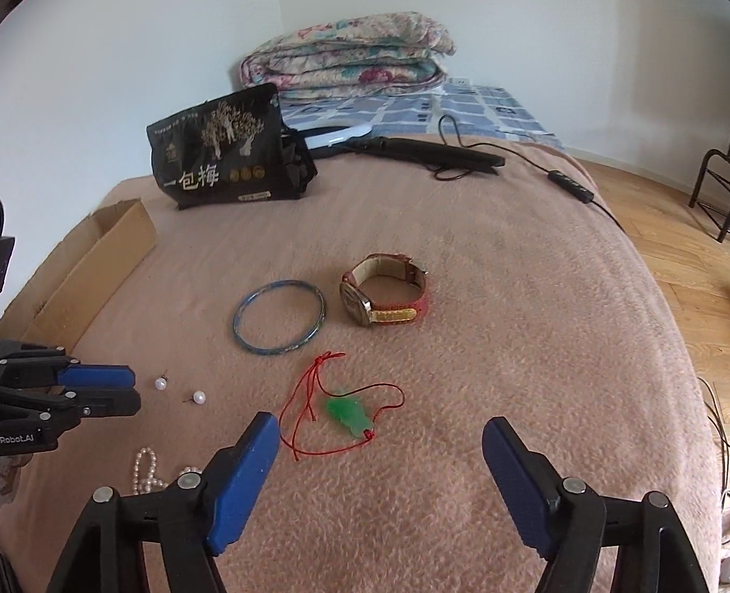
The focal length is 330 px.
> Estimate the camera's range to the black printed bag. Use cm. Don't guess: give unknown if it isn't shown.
Approximately 35.4 cm
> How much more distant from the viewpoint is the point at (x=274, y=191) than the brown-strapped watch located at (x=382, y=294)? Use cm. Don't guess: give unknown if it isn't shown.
Approximately 14.1 cm
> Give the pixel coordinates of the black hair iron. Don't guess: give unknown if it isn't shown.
(x=427, y=150)
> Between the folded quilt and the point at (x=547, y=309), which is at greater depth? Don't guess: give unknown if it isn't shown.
The folded quilt
